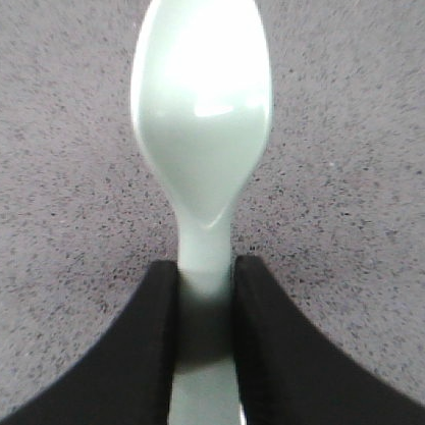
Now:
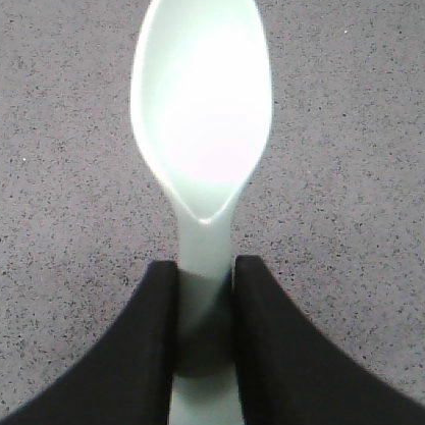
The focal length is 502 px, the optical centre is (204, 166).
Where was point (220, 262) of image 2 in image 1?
moved
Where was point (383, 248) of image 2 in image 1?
[422, 262]
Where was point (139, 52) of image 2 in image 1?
moved
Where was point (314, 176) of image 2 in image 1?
[337, 169]
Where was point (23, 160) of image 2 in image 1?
out of view
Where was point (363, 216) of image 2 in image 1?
[398, 221]
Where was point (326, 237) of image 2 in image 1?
[351, 249]
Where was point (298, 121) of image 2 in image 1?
[318, 96]
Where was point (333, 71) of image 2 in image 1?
[365, 28]
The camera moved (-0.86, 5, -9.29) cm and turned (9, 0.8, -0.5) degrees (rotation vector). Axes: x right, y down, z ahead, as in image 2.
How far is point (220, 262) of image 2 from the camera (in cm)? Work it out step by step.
Same point in image 1: it moved, so can't triangulate
Depth by eye ≈ 11.9 cm
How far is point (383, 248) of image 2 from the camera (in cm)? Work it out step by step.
Same point in image 1: (422, 262)
Lens distortion: small
Corrected for the turn = (422, 262) rotated by (-9, -0.8, 0.5) degrees = (422, 348)
Disparity in y = 348 − 248 = 100 px
Pixels from centre = 348 − 166 = 182 px
Depth = (focal length × move down − pixels from centre × move ahead) ÷ disparity = (502 × 5 − 182 × (-9.29)) ÷ 100 = (2510 − (-1690.78)) ÷ 100 = 4200.78 ÷ 100 = 42.0 cm
